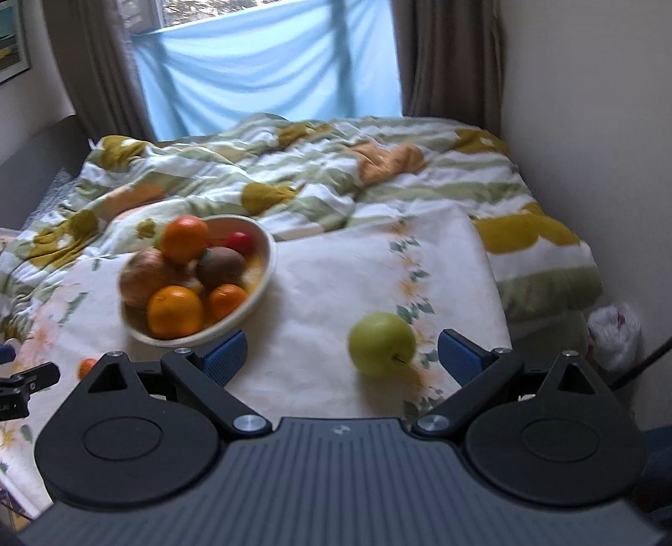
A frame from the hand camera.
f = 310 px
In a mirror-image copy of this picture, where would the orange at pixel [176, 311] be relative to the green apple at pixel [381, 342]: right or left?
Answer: right
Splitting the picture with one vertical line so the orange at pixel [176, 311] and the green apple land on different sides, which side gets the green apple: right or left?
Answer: right
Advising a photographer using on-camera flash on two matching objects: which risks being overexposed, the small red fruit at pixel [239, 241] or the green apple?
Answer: the green apple
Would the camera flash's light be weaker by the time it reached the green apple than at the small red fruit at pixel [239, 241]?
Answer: no
